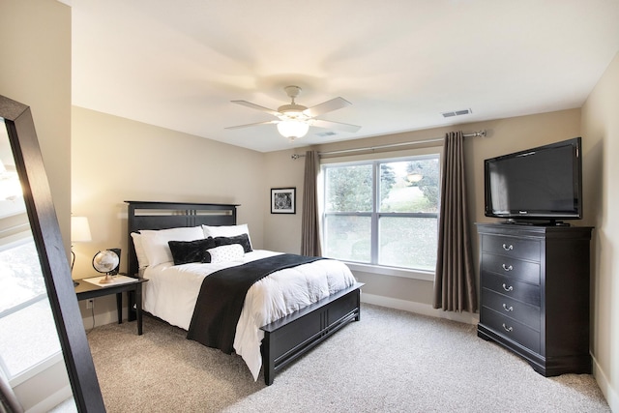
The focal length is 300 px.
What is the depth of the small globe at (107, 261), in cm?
319.1
